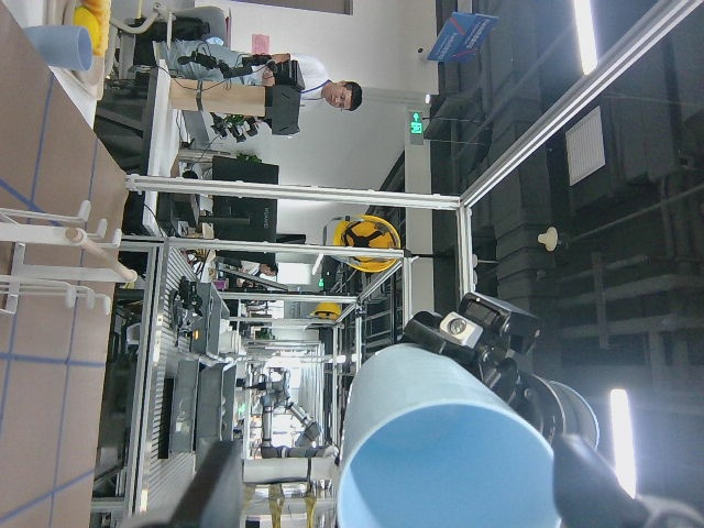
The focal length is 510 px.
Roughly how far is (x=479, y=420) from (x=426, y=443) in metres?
0.03

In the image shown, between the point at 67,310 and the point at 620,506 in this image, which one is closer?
the point at 620,506

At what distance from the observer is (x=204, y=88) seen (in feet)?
6.93

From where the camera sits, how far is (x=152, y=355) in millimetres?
1750

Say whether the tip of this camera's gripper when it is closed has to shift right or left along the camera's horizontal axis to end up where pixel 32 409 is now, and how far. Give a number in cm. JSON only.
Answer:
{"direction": "left", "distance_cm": 55.4}

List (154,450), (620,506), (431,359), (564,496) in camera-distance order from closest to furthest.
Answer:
(620,506) < (564,496) < (431,359) < (154,450)

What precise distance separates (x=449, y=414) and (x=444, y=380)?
4.1cm

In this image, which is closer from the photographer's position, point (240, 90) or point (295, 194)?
point (295, 194)

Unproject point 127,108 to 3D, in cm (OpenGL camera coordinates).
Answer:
(-90.0, 62.4, -201.3)

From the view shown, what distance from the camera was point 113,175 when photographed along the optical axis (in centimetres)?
121.0

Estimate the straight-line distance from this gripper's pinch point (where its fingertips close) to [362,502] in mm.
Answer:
68

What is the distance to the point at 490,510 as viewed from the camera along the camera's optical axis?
0.22 metres

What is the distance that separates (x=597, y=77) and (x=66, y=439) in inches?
46.47

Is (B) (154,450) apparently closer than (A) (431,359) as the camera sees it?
No

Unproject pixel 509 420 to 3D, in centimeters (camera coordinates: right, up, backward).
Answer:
(6.5, -6.5, -21.5)

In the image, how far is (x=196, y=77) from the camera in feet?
6.92

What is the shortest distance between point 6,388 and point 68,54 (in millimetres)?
585

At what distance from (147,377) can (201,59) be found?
1240mm

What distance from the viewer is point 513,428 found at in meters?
0.21

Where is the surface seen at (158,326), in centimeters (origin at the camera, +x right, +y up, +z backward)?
(-68.8, -21.1, -179.1)

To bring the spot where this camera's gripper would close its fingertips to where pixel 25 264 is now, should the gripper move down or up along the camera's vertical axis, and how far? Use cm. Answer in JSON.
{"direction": "up", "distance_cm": 6.0}

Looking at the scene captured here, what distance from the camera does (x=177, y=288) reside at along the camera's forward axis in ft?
6.63

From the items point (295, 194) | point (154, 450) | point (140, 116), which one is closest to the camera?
point (295, 194)

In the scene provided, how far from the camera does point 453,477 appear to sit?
234 millimetres

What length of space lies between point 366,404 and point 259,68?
2.07 meters

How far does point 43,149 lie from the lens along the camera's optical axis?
0.84 m

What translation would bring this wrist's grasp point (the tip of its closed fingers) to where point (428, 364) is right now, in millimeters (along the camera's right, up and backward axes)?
(22, 12, -77)
